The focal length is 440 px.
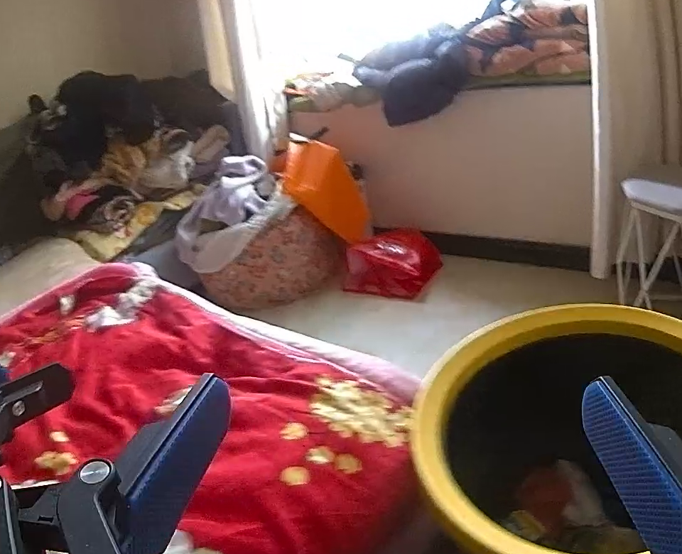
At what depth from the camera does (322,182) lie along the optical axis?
1.561 m

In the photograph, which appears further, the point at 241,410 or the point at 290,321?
the point at 290,321

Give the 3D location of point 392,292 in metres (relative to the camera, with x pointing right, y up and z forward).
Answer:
(0.183, -0.054, 1.546)

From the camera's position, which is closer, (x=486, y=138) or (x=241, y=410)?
(x=241, y=410)

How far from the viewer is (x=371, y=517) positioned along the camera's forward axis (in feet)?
0.907

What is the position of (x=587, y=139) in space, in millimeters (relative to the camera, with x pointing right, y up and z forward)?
(744, 422, 1129)

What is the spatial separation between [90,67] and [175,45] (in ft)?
1.918

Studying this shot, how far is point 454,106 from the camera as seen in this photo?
4.533ft

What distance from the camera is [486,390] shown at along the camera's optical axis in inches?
13.79

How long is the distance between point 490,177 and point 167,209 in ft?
4.311

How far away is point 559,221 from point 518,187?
18.5cm

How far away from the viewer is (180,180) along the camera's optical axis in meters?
1.748

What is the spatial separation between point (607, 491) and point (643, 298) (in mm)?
666

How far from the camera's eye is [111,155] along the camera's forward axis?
5.208 feet

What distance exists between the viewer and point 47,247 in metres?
1.458

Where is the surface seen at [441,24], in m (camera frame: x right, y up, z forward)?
(0.336, 0.914, 1.355)

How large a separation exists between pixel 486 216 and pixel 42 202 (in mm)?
2033

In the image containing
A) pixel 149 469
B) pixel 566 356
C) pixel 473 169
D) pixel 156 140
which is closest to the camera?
pixel 149 469

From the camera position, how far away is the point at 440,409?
0.988 feet

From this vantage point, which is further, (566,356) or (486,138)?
(486,138)

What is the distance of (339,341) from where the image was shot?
1362 millimetres

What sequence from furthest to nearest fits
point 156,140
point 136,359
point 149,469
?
1. point 156,140
2. point 136,359
3. point 149,469

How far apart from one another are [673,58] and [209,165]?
1797mm
